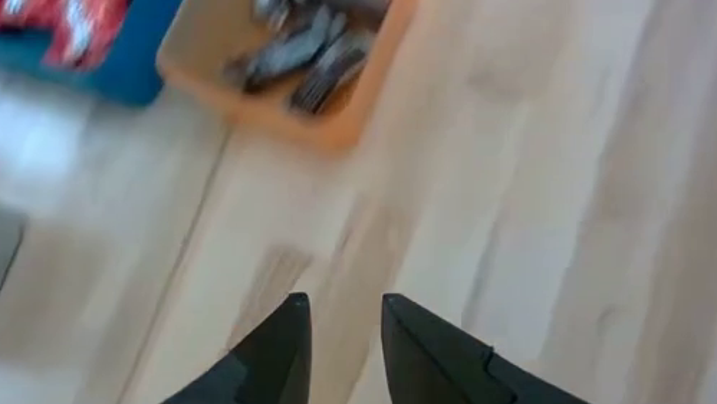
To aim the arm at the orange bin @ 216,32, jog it 3 inches left and 3 inches up.
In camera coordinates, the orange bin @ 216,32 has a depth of 13 inches.
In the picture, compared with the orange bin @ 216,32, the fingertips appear lower.
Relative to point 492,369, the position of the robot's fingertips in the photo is higher.
